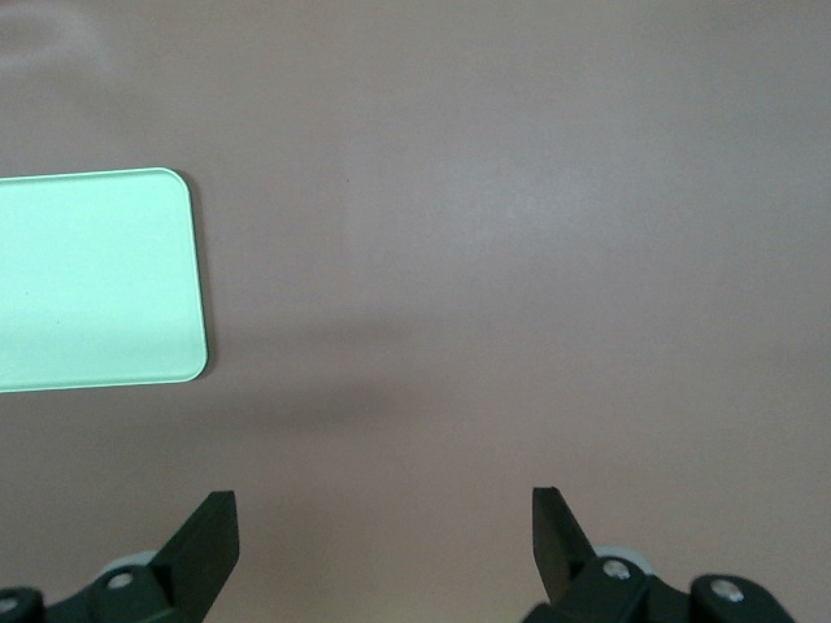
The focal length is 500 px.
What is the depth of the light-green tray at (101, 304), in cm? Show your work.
True size ≈ 26.8 cm
Opposite edges: (92, 173), (104, 385)
Size in pixels = sqrt((104 - 92)^2 + (385 - 173)^2) = 212 px
Distance = focal length * true size / size in pixels = 500 * 26.8 / 212 = 63.2 cm
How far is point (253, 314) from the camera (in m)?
0.635
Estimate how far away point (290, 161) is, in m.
0.611
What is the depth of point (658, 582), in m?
0.106
